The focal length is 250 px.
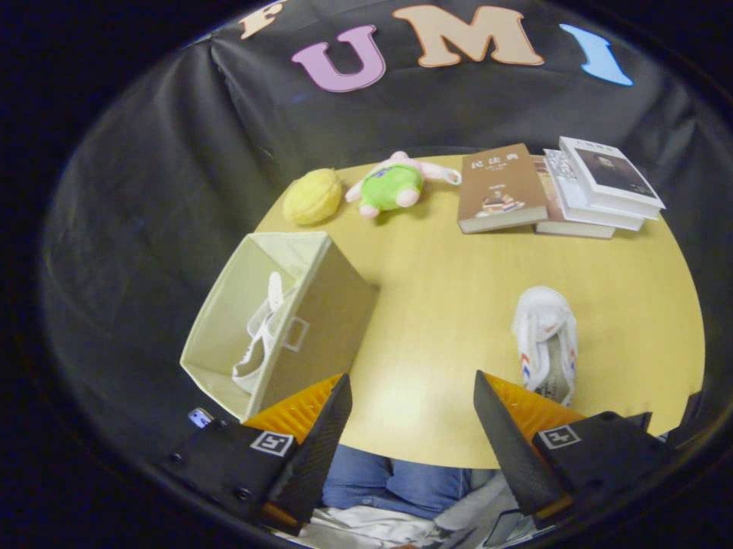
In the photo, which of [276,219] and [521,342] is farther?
[276,219]

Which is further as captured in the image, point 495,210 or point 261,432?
point 495,210

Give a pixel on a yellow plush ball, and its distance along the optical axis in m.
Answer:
(312, 196), 0.573 m

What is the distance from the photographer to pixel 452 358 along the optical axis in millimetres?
312

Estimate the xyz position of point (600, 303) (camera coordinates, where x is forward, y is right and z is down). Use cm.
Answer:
(26.4, 36.4, 5.1)

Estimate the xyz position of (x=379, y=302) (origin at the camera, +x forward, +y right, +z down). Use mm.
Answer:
(409, 21, 52)

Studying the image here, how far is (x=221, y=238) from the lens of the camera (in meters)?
0.841

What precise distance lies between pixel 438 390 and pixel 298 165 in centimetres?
104.1

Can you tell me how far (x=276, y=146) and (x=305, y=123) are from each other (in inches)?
7.49

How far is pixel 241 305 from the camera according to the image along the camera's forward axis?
40.4cm

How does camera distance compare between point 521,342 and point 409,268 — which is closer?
point 521,342

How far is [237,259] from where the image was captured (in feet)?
1.299

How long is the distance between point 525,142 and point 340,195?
608mm

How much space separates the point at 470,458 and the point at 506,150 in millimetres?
710

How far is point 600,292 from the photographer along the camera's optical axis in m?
0.273

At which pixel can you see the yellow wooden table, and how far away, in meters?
[446, 305], 0.365 meters

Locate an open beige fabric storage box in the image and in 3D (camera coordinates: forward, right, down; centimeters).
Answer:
[331, 305], at (32.3, -4.6, 4.5)

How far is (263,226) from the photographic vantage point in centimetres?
77.8

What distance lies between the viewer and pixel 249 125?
2.543ft

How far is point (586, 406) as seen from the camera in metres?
0.190
